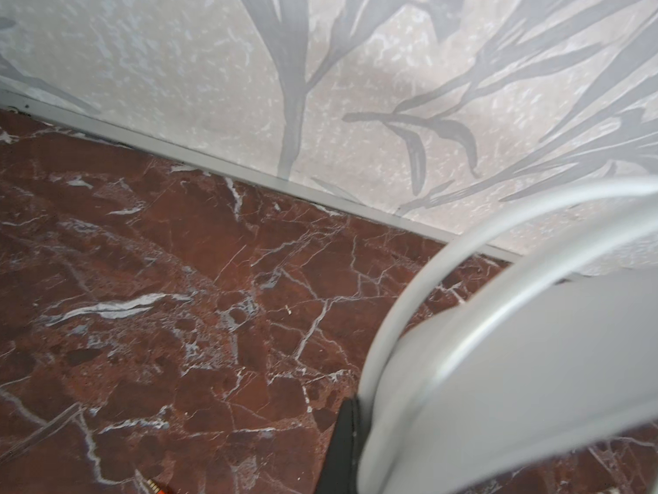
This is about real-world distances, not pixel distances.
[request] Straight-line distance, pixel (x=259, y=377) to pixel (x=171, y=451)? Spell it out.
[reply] Ninety-eight millimetres.
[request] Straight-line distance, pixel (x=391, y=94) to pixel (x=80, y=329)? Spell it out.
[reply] Four hundred four millimetres.
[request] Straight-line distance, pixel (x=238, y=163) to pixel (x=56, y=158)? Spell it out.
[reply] Two hundred three millimetres.
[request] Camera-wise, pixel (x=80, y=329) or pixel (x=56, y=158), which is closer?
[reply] Pixel (x=80, y=329).
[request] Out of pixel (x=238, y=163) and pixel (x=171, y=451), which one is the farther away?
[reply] Pixel (x=238, y=163).
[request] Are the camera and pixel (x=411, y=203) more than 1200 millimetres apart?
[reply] No.
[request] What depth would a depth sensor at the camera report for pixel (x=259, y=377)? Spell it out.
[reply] Three hundred forty-nine millimetres.
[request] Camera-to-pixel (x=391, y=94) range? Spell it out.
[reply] Three hundred thirty-three millimetres.
